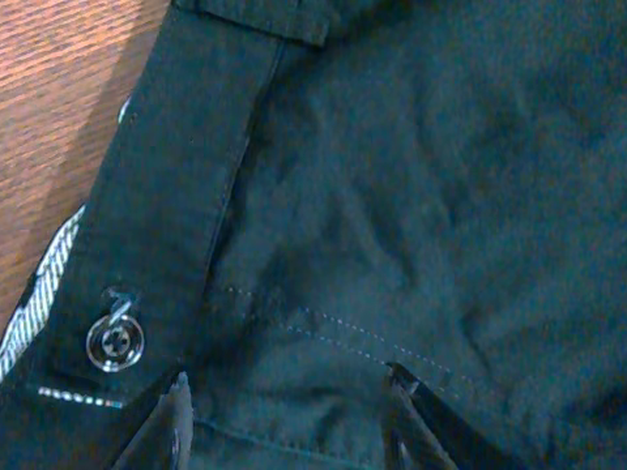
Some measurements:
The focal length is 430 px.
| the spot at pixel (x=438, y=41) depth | 17 cm |
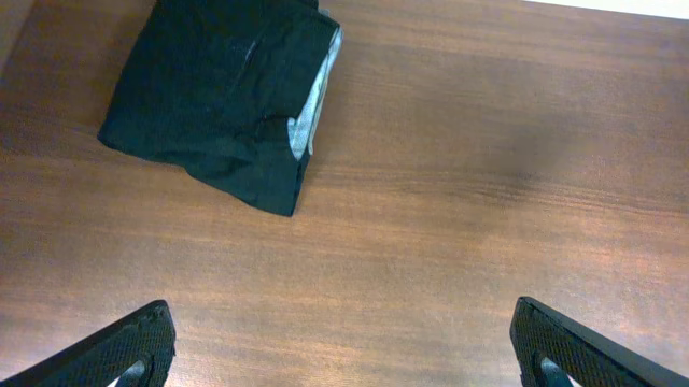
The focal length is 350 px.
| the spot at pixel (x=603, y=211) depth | 55 cm |
